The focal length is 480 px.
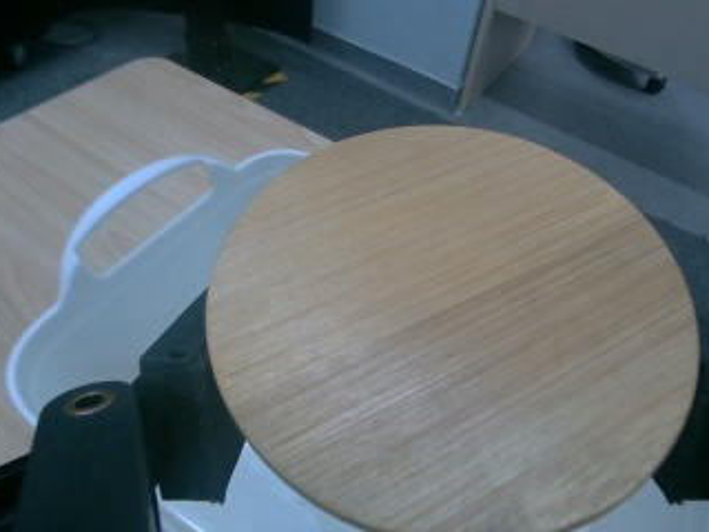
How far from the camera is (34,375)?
188 mm

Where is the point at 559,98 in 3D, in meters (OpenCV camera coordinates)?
(0.702, -0.572, 1.600)

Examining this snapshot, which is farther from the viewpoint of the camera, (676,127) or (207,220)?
(676,127)

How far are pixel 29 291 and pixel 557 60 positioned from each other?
1899 millimetres

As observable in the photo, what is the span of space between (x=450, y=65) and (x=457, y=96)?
9.4 cm

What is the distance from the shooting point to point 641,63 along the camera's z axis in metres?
1.14

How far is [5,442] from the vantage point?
25.6 cm

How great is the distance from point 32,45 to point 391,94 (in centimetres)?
113.5

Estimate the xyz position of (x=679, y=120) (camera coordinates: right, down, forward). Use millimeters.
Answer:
(1120, -501, 1582)

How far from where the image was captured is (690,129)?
61.02 inches

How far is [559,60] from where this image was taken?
5.743 feet

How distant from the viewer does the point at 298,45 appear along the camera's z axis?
1.69m

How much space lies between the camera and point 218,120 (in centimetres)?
42.8

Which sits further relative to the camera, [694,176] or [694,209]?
[694,176]

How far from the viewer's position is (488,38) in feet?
4.46

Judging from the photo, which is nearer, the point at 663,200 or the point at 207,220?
the point at 207,220

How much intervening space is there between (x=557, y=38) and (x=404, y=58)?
30.31 inches

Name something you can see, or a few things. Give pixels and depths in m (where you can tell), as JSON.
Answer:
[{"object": "disc", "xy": [453, 333]}, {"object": "tub", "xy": [125, 222], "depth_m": 0.351}]
